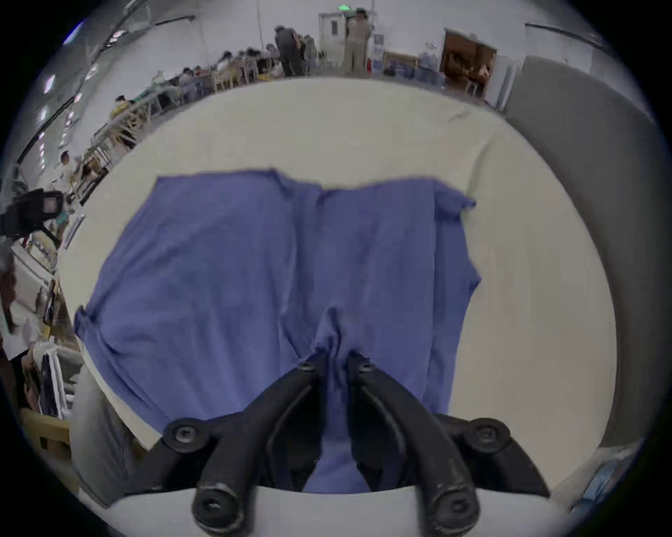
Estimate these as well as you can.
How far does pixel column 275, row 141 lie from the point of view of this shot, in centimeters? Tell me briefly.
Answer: 32.1 cm from the camera.
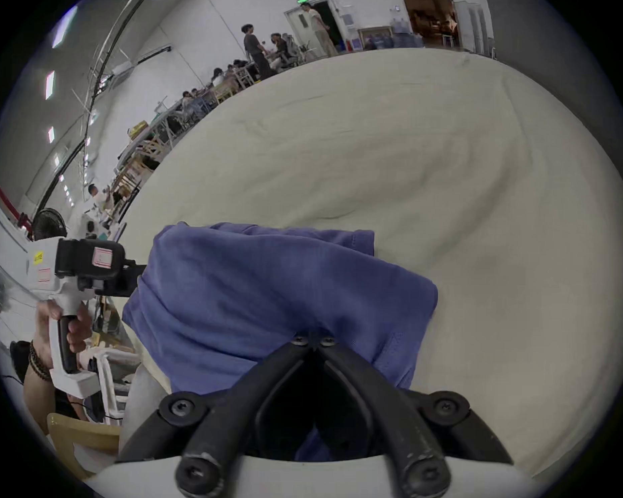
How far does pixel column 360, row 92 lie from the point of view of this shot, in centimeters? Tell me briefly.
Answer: 28.7 cm from the camera.
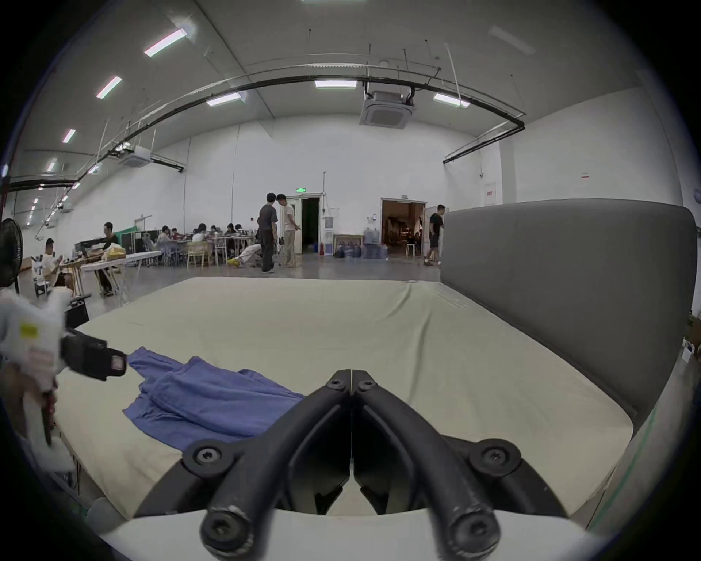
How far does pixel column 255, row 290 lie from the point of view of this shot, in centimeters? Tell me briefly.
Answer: 113.1 cm from the camera.
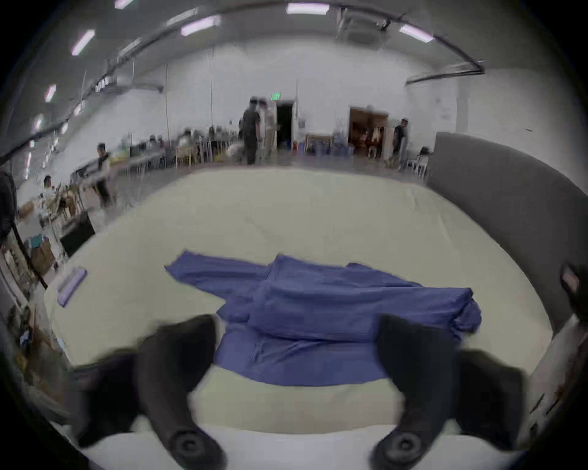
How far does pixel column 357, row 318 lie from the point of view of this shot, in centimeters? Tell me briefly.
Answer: 25.4 cm from the camera.
